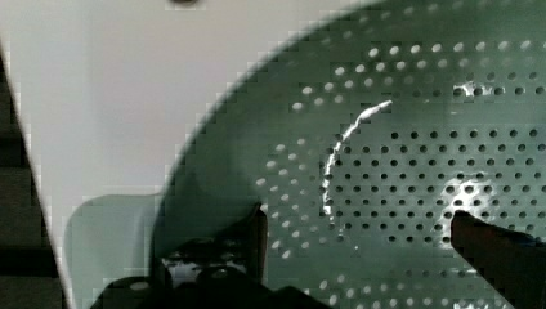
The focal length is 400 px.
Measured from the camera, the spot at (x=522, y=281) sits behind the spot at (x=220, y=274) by 2.2 cm.
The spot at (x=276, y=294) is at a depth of 8.6 cm.
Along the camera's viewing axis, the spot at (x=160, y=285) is 9.8 cm out.
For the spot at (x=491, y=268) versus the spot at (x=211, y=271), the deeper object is the spot at (x=491, y=268).
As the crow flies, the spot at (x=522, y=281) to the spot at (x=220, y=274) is 9.3 cm.
